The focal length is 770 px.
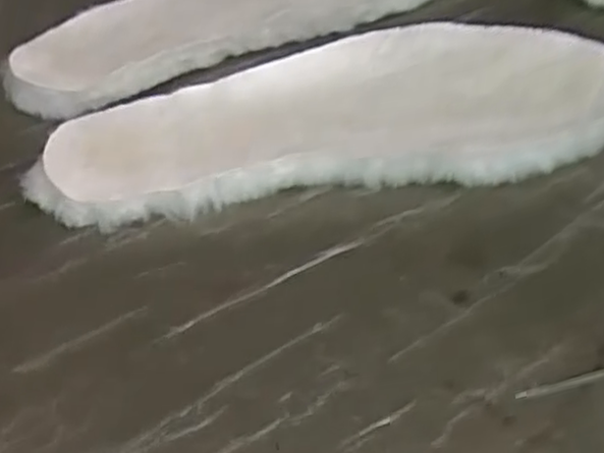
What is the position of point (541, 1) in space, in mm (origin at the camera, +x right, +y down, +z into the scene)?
(137, -129, 446)

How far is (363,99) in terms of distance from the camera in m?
0.370

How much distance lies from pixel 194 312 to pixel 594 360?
15.3 centimetres

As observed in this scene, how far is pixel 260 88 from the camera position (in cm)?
37.3

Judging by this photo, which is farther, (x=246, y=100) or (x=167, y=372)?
(x=246, y=100)

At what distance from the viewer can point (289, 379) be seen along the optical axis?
0.287m

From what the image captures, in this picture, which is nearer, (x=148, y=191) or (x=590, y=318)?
(x=590, y=318)

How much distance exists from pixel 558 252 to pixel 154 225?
174 millimetres

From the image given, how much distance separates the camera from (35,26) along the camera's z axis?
0.427m

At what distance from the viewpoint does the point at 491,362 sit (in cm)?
28.8

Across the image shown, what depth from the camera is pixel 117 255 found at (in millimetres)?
333

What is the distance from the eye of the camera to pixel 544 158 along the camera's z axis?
0.346 meters

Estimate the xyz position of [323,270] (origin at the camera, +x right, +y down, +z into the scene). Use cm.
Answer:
(0.9, 1.8, 32.3)

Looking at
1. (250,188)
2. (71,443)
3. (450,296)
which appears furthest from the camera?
(250,188)

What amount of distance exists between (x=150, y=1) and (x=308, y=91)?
13.3 centimetres

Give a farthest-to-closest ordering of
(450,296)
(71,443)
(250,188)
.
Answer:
(250,188), (450,296), (71,443)

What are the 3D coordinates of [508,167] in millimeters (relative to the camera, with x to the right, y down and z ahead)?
(91, -26, 344)

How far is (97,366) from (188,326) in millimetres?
39

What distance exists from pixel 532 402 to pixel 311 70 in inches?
7.53

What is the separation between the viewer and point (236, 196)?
348 mm

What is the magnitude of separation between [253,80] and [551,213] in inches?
5.97

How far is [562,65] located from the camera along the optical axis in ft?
1.204
